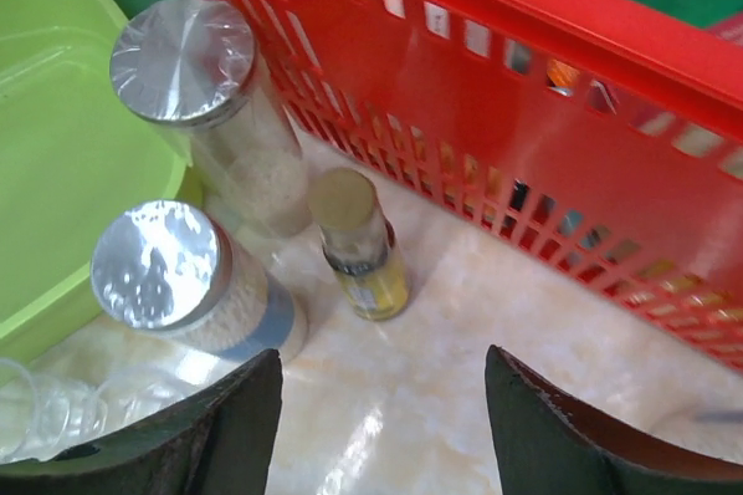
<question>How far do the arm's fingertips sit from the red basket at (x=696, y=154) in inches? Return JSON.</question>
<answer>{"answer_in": 4.5}</answer>
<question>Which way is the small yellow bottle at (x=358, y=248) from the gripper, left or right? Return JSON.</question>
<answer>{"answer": "left"}</answer>
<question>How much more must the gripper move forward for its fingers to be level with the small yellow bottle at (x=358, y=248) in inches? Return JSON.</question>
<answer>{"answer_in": 2.9}</answer>
